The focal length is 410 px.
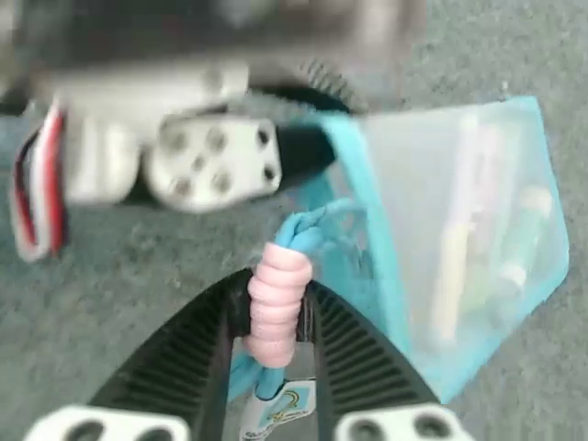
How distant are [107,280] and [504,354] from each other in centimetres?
24.4

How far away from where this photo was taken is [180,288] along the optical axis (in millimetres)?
219

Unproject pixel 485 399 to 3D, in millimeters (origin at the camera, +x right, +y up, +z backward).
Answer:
(115, -112, -261)

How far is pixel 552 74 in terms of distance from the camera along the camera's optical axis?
0.317 m

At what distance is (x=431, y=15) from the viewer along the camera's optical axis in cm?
29.0

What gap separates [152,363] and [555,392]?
289mm

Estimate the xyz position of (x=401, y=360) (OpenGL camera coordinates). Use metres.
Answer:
(0.022, -0.031, -0.091)

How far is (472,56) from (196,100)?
27.1 centimetres

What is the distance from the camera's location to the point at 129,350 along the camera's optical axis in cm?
20.9

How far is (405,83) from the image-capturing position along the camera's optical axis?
27.6 cm

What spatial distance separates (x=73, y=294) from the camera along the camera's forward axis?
8.07 inches

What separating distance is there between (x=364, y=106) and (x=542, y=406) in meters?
0.229

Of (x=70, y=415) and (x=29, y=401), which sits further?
(x=29, y=401)

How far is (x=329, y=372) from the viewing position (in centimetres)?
9.0

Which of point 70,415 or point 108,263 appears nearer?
point 70,415

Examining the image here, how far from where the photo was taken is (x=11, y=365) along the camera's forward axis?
0.636ft

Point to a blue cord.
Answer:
[308, 225]

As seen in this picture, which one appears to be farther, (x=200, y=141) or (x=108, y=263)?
(x=108, y=263)
